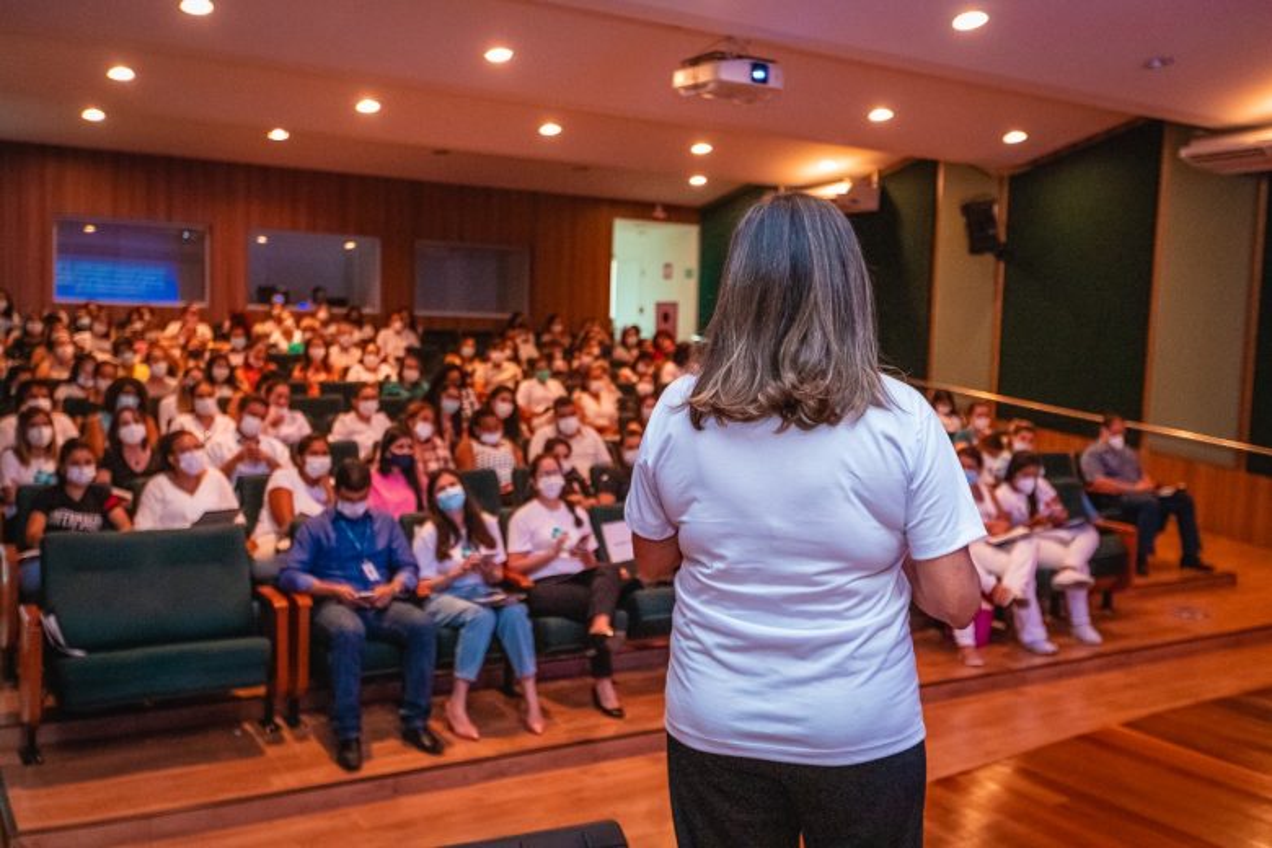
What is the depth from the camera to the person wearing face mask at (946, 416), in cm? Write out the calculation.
Edges: (937, 389), (954, 437)
Physical size across the view ≈ 35.5 cm
Apparent size = √((954 − 937)² + (437 − 389)²) = 51 px
Focal length ≈ 1200 px
Distance from the camera = focal length × physical size ÷ apparent size = 1200 × 35.5 ÷ 51 = 835.3 cm
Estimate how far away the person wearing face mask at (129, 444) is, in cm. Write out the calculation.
Edges: (129, 407), (129, 491)
Physical size across the view ≈ 39.4 cm
Apparent size = 491 − 407 = 84 px
Distance from the camera = focal length × physical size ÷ apparent size = 1200 × 39.4 ÷ 84 = 562.9 cm
